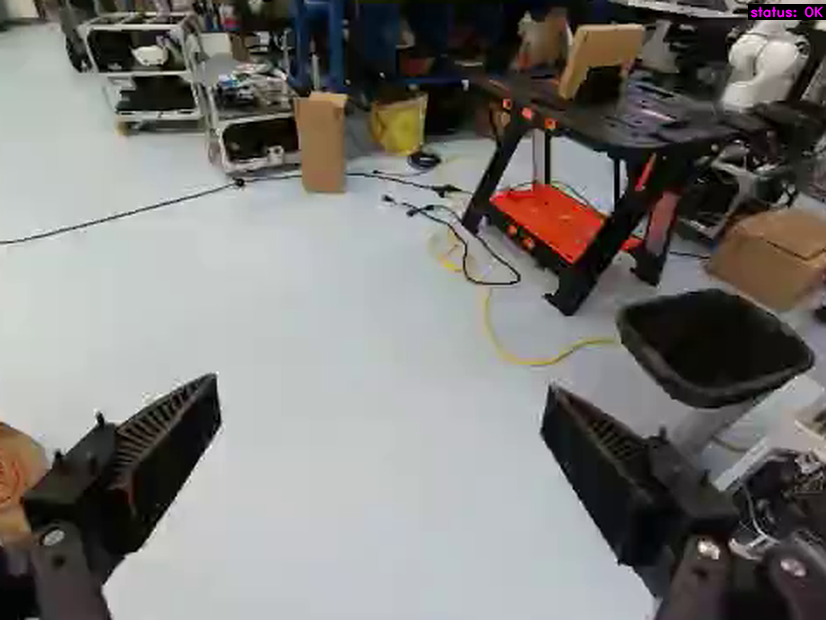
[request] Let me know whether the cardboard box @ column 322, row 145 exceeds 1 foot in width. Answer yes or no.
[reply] no
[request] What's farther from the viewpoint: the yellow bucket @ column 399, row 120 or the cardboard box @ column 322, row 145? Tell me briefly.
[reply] Probably the yellow bucket.
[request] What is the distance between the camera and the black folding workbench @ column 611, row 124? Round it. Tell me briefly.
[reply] 4 feet, roughly.
